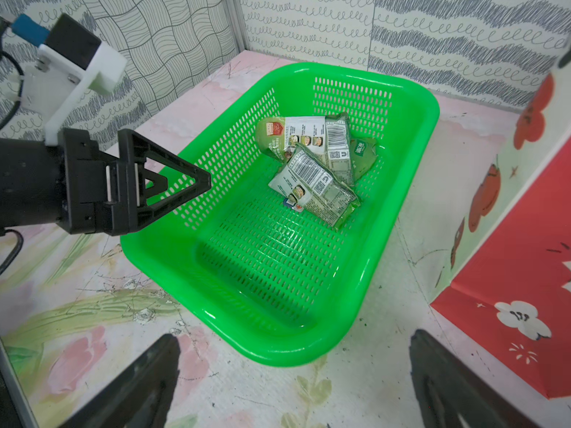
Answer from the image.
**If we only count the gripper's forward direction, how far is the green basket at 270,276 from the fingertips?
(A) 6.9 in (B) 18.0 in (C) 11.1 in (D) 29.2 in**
(A)

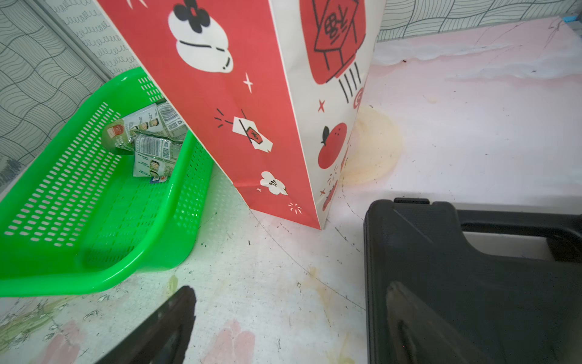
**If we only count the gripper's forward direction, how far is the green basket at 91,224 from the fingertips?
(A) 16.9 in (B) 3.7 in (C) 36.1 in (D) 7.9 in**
(D)

